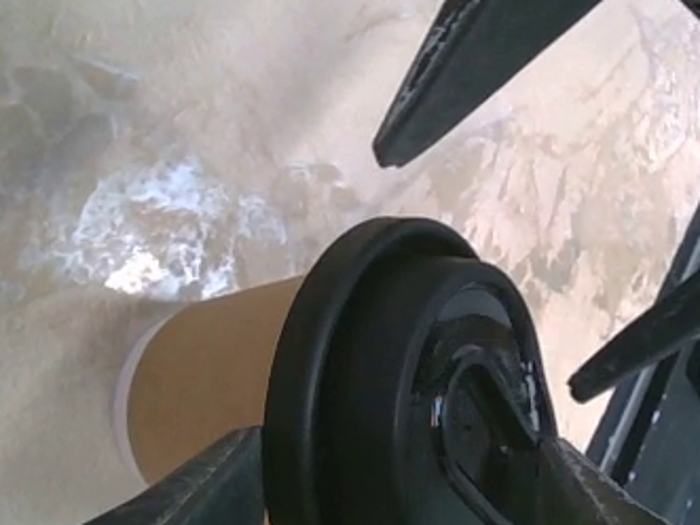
Out of the point at (134, 183) and the black lid at (409, 424), which is closer in?
the black lid at (409, 424)

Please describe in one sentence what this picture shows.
A brown cup with a black lid lies tilted against a mottled, pale beige surface, with dark gripper fingers visible around it.

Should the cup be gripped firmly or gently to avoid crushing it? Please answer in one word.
Gently

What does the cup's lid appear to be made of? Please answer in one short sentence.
It appears to be made of plastic.

